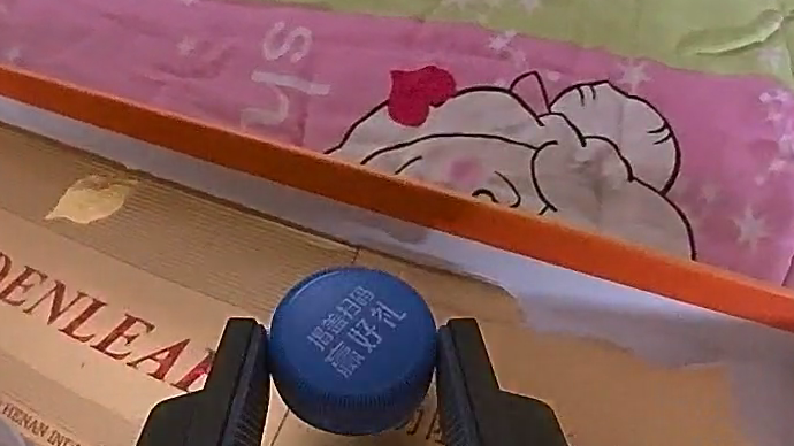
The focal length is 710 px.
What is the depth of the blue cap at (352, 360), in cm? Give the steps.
Real size ≈ 3.0 cm
Opposite edges: (352, 266), (352, 436)
Apparent size = 436 - 266 = 170 px
Depth = focal length · real size / apparent size = 710 · 3.0 / 170 = 12.5 cm
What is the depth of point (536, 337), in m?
0.146
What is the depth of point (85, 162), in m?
0.185
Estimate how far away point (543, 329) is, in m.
0.146
